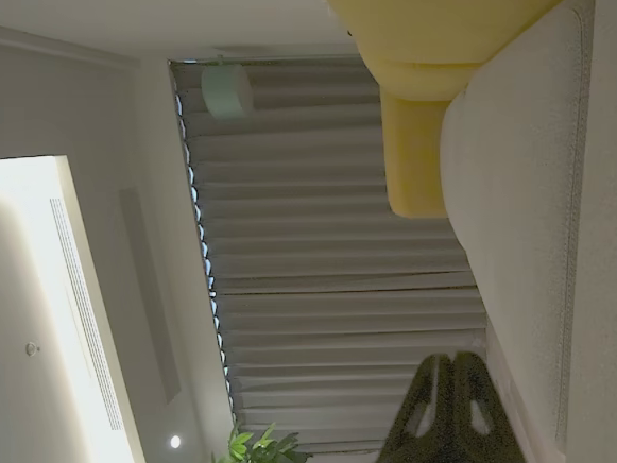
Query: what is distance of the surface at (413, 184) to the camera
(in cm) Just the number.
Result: 291.1
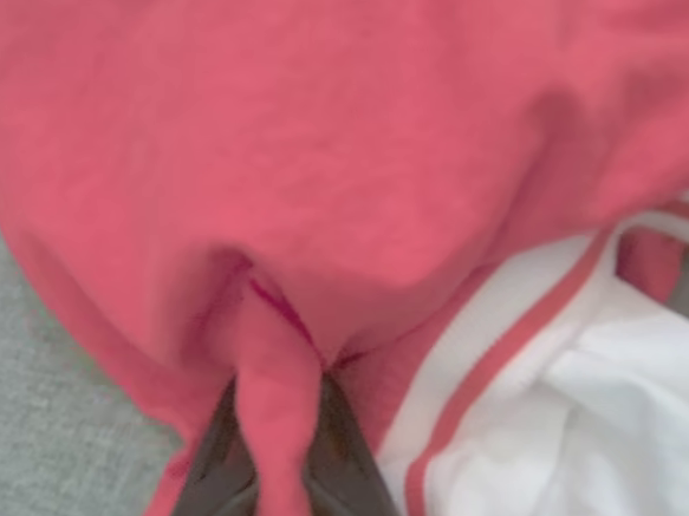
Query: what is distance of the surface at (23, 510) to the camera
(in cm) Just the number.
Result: 9.7
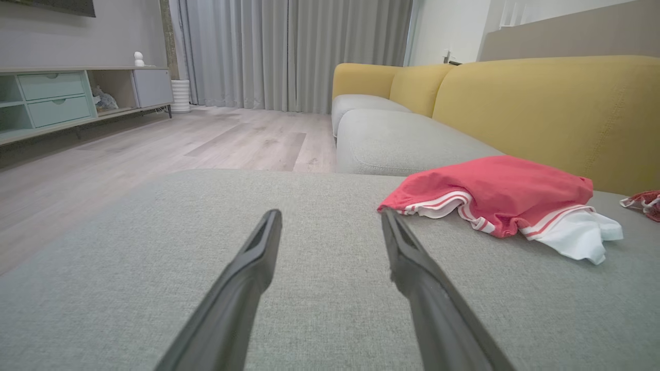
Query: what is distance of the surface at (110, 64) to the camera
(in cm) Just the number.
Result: 219.9
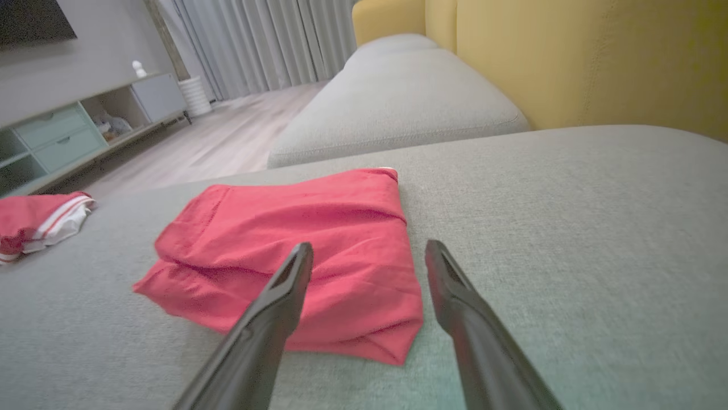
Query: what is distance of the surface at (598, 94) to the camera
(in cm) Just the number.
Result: 44.6
